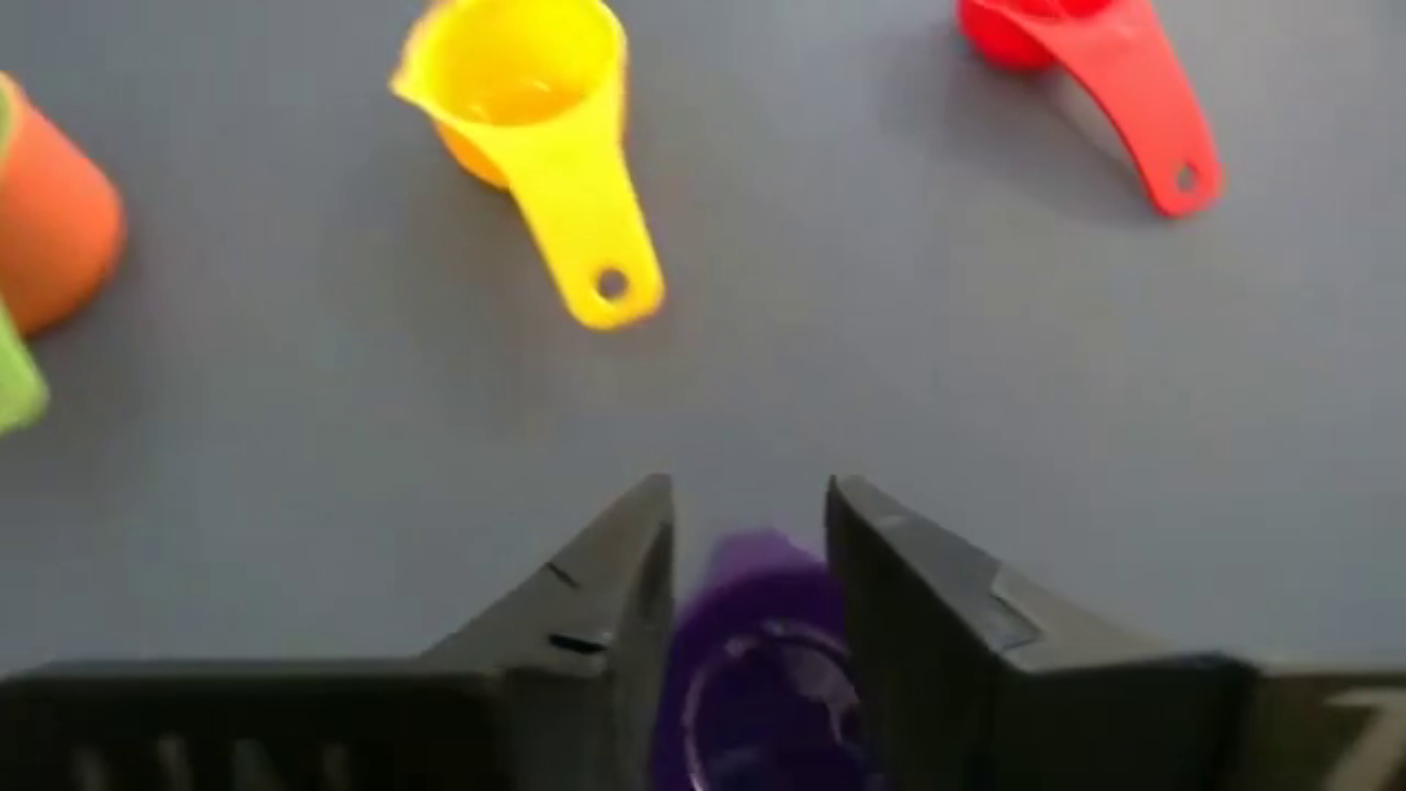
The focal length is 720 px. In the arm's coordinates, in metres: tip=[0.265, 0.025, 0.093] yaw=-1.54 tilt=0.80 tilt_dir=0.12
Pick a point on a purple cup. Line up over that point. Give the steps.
Purple cup: at (756, 658)
Spot straight below the gripper: (767, 620)
Gap right in the picture ≈ -0.003 m
Gap up in the picture ≈ -0.011 m
Picture right, in the arm's axes = (cos(yaw), sin(yaw)) = (cos(-1.54), sin(-1.54)) = (0.031, -1.000)
Picture up, in the arm's axes = (-sin(yaw), cos(yaw)) = (1.000, 0.031)
Move = gap right × picture right + gap up × picture up = -0.003 × (0.031, -1.000) + (-0.011) × (1.000, 0.031) = (-0.011, 0.003) m
Goal = tip + move = (0.265, 0.025) + (-0.011, 0.003) = (0.254, 0.028) m
Length of the move = √((-0.011)² + 0.003²) = 0.011 m
Lined up to begin with (within 0.02 m)? 0.011 < 0.02, so yes
